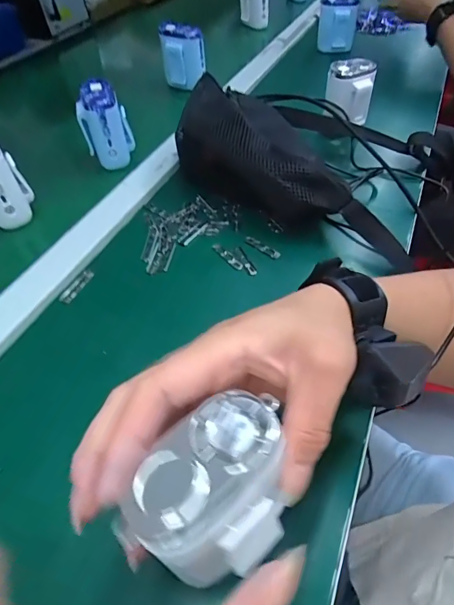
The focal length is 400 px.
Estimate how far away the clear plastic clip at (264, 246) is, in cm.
41.9
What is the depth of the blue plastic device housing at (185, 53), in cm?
64.8
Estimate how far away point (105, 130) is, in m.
0.473
